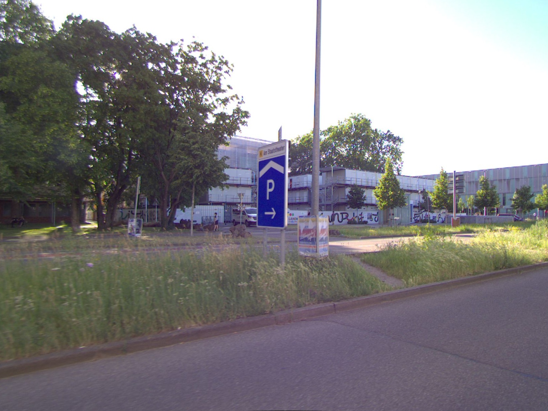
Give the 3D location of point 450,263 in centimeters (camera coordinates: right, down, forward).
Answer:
(379, 119, 707)

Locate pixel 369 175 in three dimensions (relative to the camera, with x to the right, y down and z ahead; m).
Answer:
(16.74, -5.09, 58.02)

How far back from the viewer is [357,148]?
72.9 meters

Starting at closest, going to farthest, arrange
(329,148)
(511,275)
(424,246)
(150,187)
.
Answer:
(511,275) < (424,246) < (150,187) < (329,148)

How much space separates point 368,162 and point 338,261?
213ft

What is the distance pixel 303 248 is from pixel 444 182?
33.7 metres

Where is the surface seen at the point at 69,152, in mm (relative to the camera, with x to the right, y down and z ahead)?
(-11939, -2995, 20325)

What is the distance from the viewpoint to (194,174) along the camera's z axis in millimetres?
20276

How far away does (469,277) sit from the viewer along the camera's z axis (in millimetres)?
6768

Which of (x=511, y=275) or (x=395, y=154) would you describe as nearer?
(x=511, y=275)

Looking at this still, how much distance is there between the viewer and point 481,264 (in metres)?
7.60

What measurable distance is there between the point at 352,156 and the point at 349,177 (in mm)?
17187

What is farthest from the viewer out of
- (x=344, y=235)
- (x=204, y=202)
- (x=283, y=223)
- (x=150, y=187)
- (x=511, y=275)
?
(x=204, y=202)

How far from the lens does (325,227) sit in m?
7.51

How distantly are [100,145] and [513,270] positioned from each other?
1008 inches

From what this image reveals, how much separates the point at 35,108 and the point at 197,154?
9583 millimetres

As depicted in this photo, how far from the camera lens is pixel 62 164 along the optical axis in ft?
80.3

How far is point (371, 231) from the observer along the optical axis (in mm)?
23141

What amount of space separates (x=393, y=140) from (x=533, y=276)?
2745 inches

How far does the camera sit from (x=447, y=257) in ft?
24.1

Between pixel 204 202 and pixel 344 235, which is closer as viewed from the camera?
pixel 344 235

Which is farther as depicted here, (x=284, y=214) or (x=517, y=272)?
(x=517, y=272)

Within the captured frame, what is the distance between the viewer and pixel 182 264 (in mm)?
6201
